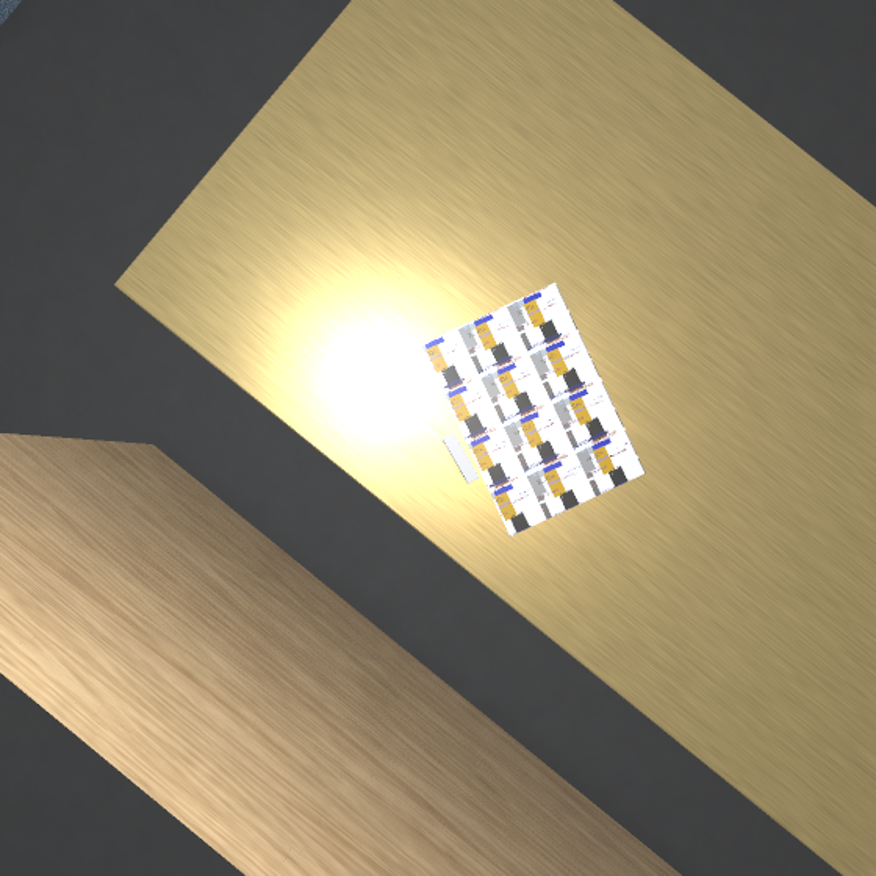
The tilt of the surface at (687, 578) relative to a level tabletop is 0°.
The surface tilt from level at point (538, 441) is 0°.
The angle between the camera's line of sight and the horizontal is 88°.
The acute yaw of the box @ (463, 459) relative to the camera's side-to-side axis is 60°.
